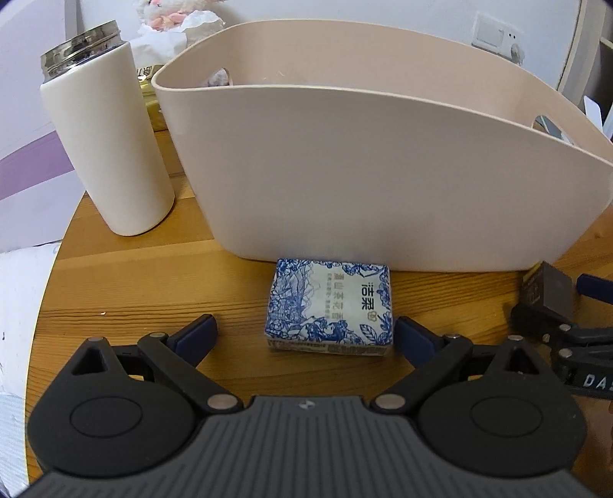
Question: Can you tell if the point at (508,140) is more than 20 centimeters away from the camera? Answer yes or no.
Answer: No

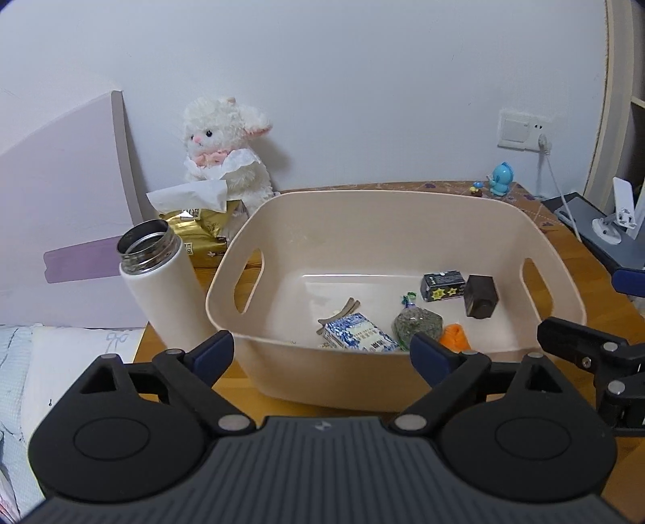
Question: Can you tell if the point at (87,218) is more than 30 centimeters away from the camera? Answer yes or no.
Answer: Yes

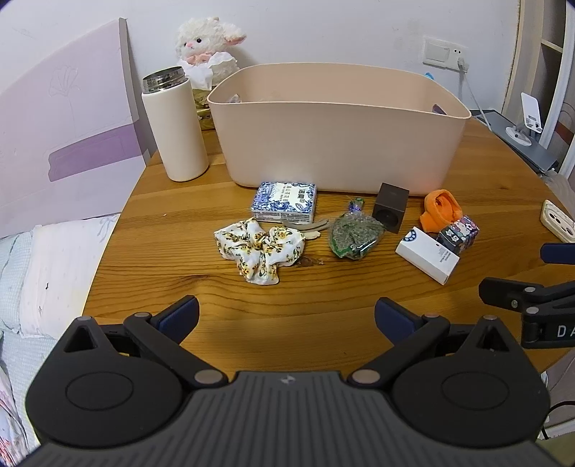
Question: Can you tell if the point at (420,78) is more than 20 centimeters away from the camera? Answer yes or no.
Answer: Yes

